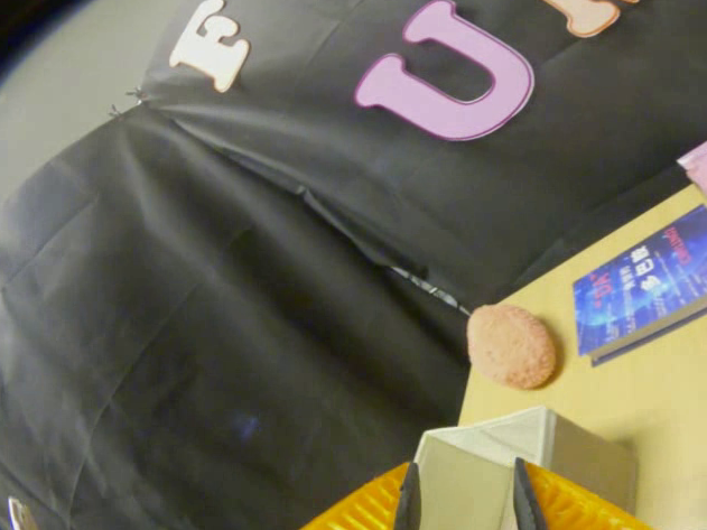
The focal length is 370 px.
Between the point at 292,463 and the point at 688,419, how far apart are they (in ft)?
2.068

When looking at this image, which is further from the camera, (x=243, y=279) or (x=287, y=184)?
(x=287, y=184)

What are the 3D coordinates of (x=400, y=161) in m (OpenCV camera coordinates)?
(0.087, -0.255, 0.761)

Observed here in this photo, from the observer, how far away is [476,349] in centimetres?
52.6

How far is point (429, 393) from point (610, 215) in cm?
57.9

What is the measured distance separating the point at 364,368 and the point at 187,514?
0.512 m

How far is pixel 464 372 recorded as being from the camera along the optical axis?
0.782 m

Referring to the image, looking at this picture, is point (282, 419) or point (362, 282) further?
point (362, 282)

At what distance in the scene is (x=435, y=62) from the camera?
570 mm

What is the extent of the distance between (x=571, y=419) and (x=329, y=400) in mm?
450

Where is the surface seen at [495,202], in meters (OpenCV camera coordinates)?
(0.283, -0.157, 0.711)

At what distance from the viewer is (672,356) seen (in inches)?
11.14

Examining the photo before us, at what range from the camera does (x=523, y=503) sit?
8.3cm

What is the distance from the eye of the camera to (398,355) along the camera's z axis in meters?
0.772

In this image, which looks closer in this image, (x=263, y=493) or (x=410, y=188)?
(x=263, y=493)

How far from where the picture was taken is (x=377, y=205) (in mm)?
847

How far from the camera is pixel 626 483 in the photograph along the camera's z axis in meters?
0.214

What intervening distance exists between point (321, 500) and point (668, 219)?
0.826m

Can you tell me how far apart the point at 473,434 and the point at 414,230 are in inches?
23.92

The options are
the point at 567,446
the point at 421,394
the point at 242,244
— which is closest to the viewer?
the point at 567,446

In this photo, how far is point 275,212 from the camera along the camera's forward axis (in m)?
0.886

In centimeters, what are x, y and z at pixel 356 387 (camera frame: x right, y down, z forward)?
(-0.2, 27.5, 69.7)

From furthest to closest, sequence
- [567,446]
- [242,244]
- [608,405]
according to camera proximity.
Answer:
1. [242,244]
2. [608,405]
3. [567,446]
